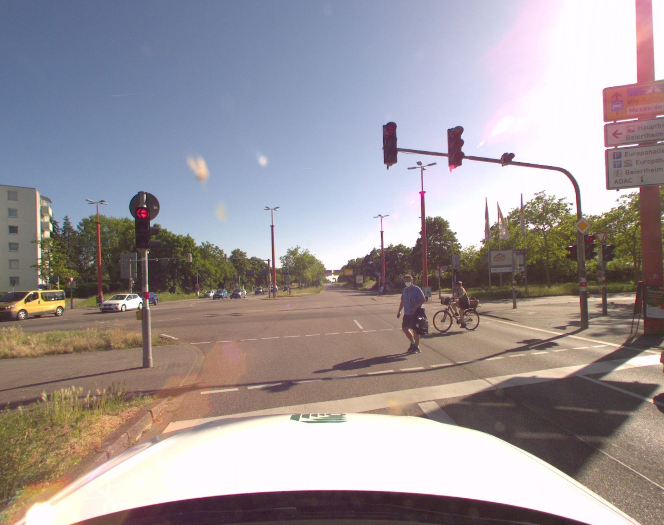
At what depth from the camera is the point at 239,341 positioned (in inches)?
385

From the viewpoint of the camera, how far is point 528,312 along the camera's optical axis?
17394mm

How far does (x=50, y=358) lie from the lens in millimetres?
7694

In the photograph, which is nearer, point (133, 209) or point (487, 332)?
point (133, 209)

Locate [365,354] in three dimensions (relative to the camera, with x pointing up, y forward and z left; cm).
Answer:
(-207, 766, -74)

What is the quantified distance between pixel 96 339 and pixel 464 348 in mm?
9692

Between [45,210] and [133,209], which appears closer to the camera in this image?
[133,209]

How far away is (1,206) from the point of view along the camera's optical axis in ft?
173

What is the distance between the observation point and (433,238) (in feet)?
215

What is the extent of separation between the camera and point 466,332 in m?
11.1

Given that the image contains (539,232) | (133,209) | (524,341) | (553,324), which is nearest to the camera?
(133,209)

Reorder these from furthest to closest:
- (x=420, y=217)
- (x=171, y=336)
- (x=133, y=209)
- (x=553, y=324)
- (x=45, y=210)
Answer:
1. (x=45, y=210)
2. (x=420, y=217)
3. (x=553, y=324)
4. (x=171, y=336)
5. (x=133, y=209)

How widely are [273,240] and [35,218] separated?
4233 centimetres

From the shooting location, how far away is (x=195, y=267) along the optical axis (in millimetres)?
70667

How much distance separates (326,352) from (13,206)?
70.1 meters

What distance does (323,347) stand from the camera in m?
8.58

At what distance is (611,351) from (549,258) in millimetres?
35296

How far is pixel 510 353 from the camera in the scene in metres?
7.64

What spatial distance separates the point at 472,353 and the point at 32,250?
70805 millimetres

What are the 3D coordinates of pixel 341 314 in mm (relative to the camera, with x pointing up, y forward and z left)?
(-2763, 17889, -436)

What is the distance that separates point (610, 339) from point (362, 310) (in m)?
12.6

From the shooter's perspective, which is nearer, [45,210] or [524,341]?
[524,341]

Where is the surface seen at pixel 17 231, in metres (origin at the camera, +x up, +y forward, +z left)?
(4.99, 53.31, 51.74)
